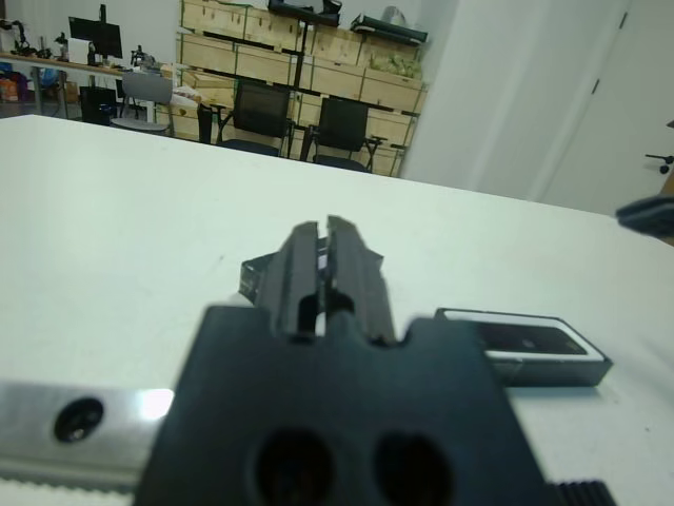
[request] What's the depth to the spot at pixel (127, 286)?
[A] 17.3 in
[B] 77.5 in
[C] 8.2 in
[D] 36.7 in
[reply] C
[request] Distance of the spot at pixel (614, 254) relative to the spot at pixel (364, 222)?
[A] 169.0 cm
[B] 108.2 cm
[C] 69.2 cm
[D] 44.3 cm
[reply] D
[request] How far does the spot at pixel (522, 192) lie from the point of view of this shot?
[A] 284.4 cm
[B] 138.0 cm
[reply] A
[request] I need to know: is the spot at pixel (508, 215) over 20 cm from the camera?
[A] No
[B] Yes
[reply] B
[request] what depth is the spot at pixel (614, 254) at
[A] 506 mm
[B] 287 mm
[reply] A
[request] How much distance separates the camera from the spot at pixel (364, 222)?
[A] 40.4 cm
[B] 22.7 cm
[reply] A
